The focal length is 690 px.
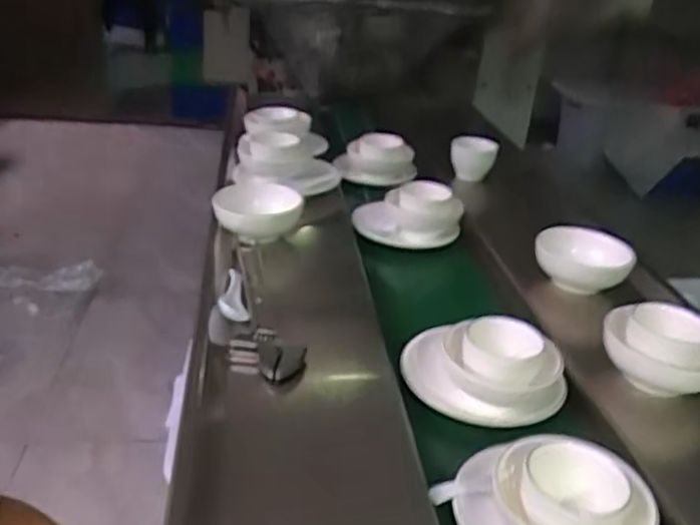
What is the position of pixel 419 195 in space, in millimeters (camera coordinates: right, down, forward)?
(105, -101, 1045)

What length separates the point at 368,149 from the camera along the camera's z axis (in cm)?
123.7

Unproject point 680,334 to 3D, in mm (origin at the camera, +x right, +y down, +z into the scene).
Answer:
(315, 68, 661)

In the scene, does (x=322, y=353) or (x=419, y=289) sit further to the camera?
(x=322, y=353)

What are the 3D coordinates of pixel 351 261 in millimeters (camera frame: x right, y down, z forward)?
(3, -1, 1363)

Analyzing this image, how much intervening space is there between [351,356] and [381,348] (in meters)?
0.064

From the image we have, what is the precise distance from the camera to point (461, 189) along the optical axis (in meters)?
1.250

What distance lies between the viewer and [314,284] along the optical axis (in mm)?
1380

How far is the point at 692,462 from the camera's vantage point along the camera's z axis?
0.673m

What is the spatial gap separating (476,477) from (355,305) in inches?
33.24

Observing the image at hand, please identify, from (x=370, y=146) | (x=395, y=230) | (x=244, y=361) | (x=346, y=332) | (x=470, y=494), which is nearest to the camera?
(x=470, y=494)

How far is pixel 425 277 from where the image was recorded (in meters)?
1.072

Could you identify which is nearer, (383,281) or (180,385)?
(383,281)

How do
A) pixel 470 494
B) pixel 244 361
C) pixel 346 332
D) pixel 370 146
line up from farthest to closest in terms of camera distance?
pixel 346 332
pixel 370 146
pixel 244 361
pixel 470 494

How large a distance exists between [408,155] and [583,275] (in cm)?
48.3

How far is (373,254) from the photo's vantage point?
1.038 m

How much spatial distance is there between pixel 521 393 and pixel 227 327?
31.0 cm

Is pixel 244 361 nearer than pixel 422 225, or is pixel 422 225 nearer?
pixel 244 361

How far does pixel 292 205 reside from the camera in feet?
3.036

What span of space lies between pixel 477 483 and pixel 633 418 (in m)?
0.216

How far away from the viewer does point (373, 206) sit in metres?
1.086

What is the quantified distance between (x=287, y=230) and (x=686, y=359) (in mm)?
500

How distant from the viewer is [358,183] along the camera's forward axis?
1.251 metres
